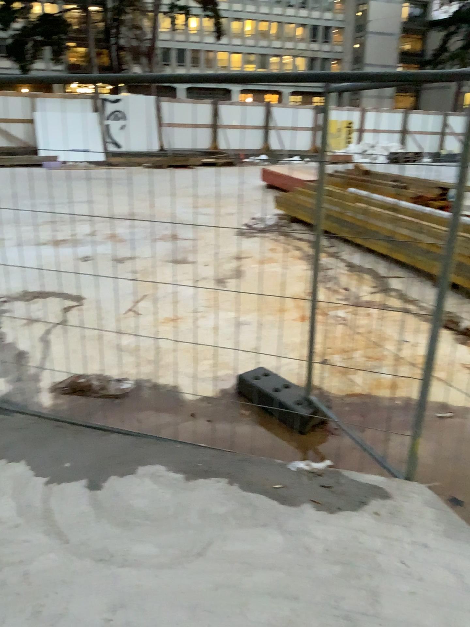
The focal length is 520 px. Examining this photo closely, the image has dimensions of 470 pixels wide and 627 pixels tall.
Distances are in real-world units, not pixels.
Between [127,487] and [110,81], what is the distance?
5.94 feet

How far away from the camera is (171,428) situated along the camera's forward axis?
3062mm

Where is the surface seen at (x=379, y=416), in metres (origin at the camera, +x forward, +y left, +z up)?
(3.30, -0.93, -0.70)

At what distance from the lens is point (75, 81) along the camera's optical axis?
2.32 metres

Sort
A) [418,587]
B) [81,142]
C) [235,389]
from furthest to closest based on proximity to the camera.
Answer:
[235,389] > [81,142] > [418,587]

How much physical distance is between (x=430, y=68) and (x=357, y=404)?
86.5 inches

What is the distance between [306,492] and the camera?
2283 mm

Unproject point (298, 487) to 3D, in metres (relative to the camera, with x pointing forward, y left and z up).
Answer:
(2.31, -0.29, -0.81)

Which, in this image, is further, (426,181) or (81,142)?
(81,142)

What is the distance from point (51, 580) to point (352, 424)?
1.97m

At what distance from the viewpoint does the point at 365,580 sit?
5.95 feet

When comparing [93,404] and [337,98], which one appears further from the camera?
[93,404]

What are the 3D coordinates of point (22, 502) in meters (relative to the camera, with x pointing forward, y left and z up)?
(2.23, 0.91, -0.84)

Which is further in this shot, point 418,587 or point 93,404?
point 93,404

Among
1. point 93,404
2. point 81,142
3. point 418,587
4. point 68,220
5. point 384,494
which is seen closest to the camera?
point 418,587

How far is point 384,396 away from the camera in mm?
3557

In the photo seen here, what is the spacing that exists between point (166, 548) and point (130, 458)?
25.7 inches

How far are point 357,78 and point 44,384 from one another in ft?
9.04

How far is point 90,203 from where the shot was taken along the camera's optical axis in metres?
2.52

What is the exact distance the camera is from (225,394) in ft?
11.7

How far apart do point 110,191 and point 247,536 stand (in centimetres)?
166

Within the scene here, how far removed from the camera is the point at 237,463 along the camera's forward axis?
2.50m

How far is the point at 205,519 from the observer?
212 cm
